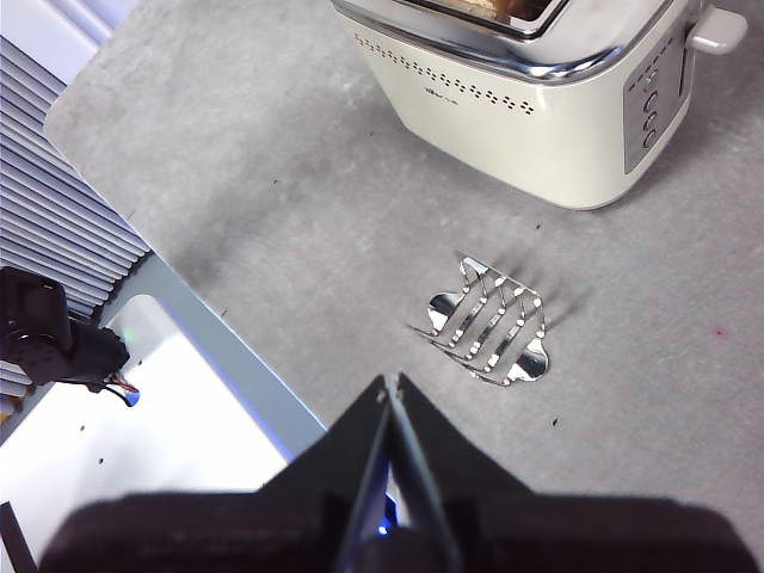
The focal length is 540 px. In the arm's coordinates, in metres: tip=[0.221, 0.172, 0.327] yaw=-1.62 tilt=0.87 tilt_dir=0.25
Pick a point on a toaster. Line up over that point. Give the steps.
Toaster: at (558, 96)
Going straight down, the gripper lands at: (531, 506)
Error right in the image ≈ 0.053 m
Error up in the image ≈ 0.208 m
Image right, in the arm's axes = (cos(yaw), sin(yaw)) = (cos(-1.62), sin(-1.62)) = (-0.049, -0.999)
Image up, in the arm's axes = (-sin(yaw), cos(yaw)) = (0.999, -0.049)
Move = error right × image right + error up × image up = 0.053 × (-0.049, -0.999) + 0.208 × (0.999, -0.049) = (0.205, -0.063) m
New position = tip + move = (0.221, 0.172) + (0.205, -0.063) = (0.426, 0.109) m
Length of the move = √(0.205² + (-0.063)²) = 0.214 m
Lined up already (within 0.02 m)? 0.214 ≥ 0.02, so no
